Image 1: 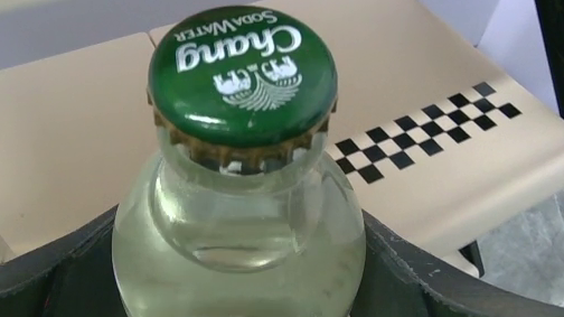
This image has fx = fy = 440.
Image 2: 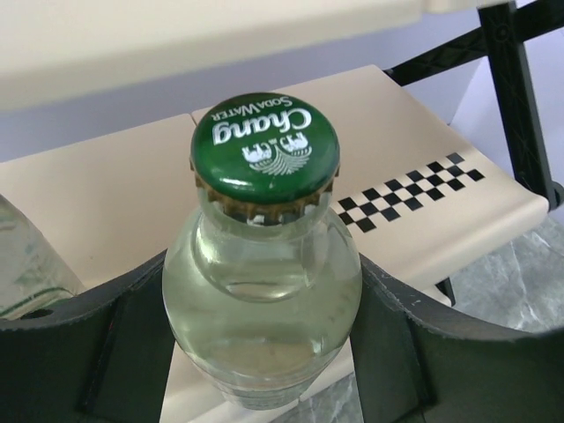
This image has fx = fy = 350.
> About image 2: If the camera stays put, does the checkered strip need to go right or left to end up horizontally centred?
left
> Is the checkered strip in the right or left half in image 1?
right
